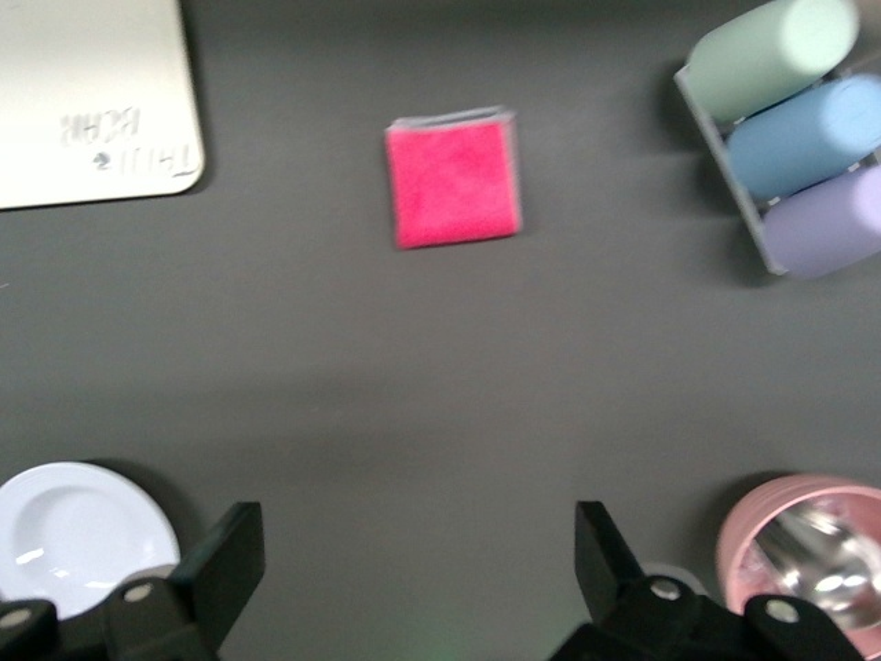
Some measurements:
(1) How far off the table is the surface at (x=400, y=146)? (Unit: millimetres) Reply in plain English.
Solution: Relative to the table, the height of the surface at (x=400, y=146) is 23 millimeters.
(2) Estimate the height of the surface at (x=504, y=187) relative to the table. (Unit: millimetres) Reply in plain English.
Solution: The surface at (x=504, y=187) is 23 millimeters above the table.
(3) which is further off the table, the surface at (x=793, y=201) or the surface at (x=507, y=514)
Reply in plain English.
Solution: Of the surface at (x=793, y=201) and the surface at (x=507, y=514), the surface at (x=793, y=201) is higher.
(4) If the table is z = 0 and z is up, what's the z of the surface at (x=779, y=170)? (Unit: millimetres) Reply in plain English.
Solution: The surface at (x=779, y=170) is 105 millimeters above the table.
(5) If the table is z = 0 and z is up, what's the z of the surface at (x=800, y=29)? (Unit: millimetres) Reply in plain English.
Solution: Relative to the table, the height of the surface at (x=800, y=29) is 153 millimeters.
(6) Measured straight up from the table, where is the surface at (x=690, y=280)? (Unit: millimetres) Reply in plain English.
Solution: Relative to the table, the height of the surface at (x=690, y=280) is 0 millimeters.
